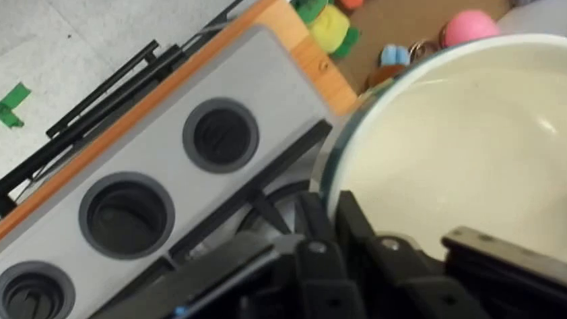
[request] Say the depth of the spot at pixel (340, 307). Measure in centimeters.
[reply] 9.9
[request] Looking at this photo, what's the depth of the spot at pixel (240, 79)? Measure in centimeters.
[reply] 31.1
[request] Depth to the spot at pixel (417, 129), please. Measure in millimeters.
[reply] 203
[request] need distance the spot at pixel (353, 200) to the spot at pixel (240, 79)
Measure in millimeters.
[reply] 169
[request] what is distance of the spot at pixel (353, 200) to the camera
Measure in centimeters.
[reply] 16.3
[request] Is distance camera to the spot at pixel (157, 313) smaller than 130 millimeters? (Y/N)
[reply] Y
